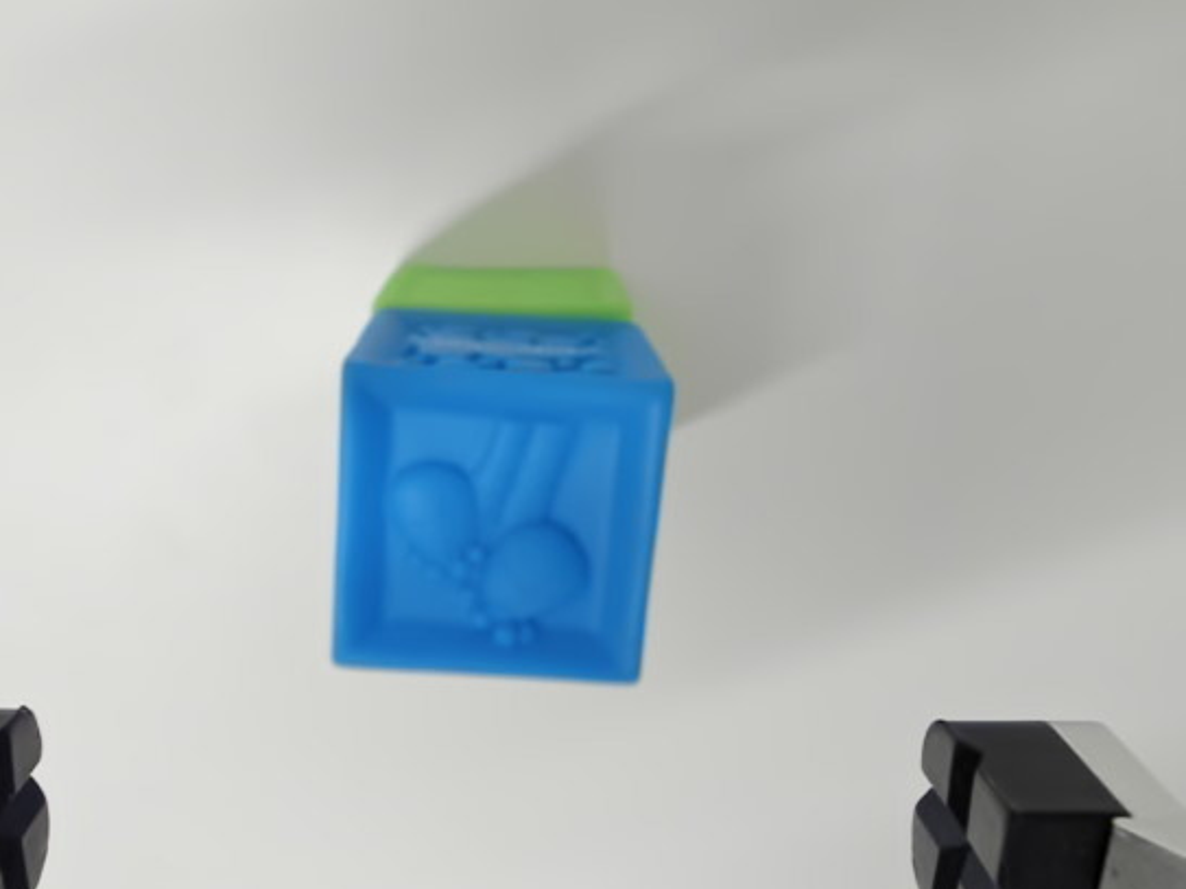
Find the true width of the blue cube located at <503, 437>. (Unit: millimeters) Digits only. 52
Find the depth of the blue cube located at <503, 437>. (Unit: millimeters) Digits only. 181
